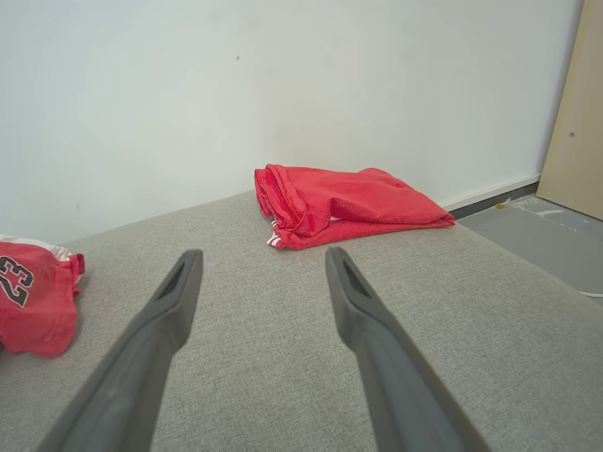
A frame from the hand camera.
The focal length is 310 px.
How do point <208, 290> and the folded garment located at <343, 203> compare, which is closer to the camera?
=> Point <208, 290>
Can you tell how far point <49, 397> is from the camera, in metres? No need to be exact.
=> 0.19 metres
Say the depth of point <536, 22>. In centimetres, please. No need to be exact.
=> 80 centimetres
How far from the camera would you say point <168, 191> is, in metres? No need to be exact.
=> 0.63 metres
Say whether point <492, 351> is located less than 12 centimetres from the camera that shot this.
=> No
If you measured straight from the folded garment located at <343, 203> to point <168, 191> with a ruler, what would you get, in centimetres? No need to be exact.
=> 43 centimetres
